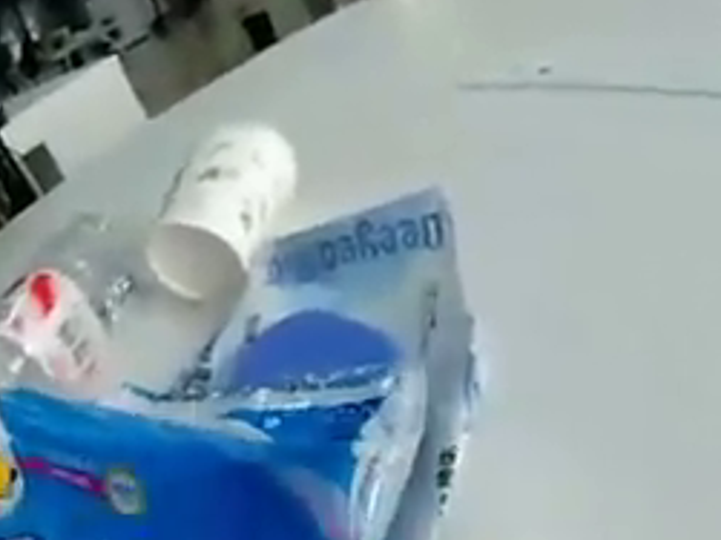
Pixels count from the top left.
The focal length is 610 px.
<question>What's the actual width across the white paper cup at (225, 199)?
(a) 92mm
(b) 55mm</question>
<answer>b</answer>
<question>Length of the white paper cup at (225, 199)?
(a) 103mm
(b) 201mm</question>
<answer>a</answer>
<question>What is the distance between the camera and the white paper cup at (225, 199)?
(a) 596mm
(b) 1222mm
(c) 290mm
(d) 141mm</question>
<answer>c</answer>
